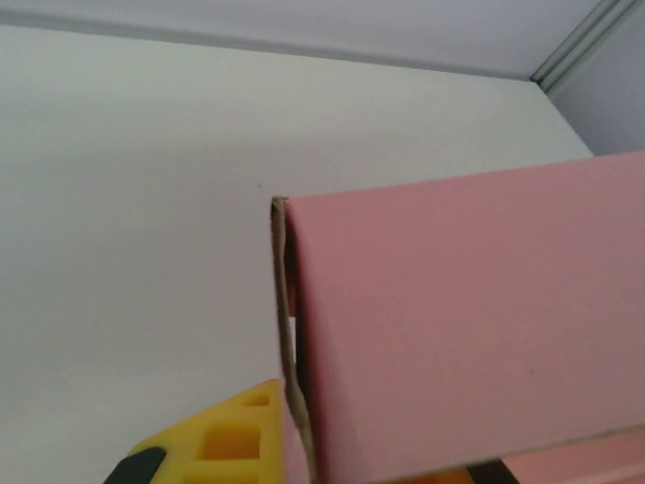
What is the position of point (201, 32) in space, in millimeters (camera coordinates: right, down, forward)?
(-122, -210, 419)

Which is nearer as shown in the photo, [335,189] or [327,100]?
[335,189]

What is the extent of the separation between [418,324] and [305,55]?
1.593 ft

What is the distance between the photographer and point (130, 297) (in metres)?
0.25

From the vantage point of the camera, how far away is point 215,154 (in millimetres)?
337

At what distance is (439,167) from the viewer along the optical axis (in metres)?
0.45

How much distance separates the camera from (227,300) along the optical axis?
27.4cm

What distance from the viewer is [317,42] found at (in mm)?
486

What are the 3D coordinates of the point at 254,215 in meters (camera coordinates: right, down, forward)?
(-0.052, -0.020, 0.320)

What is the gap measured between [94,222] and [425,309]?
262 millimetres

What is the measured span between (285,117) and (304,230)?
347 millimetres

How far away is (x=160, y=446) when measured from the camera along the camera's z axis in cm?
6.2

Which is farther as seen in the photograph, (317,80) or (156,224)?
(317,80)

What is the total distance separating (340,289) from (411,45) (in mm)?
562

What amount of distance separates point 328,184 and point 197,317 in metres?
0.17

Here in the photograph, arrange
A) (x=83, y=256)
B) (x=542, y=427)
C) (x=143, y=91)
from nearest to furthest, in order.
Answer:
(x=542, y=427), (x=83, y=256), (x=143, y=91)

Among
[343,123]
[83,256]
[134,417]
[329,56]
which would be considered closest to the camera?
[134,417]

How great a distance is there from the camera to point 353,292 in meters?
0.06

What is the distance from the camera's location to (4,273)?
229 mm

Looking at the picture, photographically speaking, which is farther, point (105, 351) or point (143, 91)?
point (143, 91)

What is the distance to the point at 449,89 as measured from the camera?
1.793 ft

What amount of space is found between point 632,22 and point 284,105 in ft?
1.76

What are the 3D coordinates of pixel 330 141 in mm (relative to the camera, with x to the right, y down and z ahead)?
(8, -96, 402)
